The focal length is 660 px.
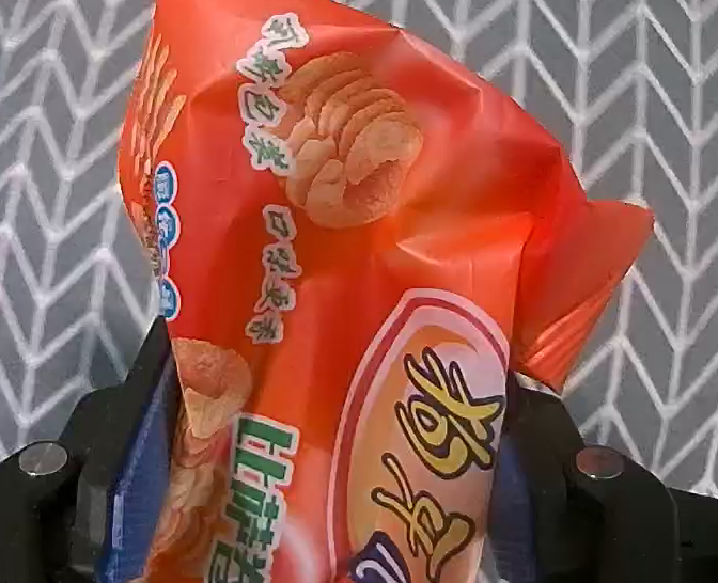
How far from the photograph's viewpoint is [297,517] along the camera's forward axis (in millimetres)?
95

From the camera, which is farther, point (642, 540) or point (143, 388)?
point (143, 388)

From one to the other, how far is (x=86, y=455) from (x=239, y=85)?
0.178 ft

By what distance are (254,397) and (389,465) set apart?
2.2 centimetres

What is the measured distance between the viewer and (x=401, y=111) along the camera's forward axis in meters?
0.087

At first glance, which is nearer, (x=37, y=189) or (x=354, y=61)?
(x=354, y=61)

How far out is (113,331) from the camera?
0.267m

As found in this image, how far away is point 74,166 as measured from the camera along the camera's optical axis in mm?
271

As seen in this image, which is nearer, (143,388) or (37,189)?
(143,388)

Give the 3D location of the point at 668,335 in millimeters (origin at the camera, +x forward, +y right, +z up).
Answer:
(251, 127, -22)

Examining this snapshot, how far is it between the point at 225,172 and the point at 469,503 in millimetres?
60

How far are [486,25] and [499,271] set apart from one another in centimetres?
20.2

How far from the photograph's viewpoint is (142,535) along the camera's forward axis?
8.2 centimetres

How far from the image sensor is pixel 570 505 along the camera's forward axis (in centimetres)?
8.0

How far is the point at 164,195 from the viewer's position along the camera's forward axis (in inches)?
3.52

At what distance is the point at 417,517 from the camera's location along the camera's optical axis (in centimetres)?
9.5

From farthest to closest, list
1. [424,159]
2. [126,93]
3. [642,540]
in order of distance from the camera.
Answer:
[126,93]
[424,159]
[642,540]

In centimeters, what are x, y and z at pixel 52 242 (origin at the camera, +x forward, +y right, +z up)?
(27.1, -13.5, 1.8)

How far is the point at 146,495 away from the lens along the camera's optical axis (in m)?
0.084

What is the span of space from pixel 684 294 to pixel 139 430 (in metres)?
0.233

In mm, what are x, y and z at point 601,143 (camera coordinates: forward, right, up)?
(255, 101, 58)

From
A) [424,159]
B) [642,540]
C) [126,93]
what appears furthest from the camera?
[126,93]

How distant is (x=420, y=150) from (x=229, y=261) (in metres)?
0.031
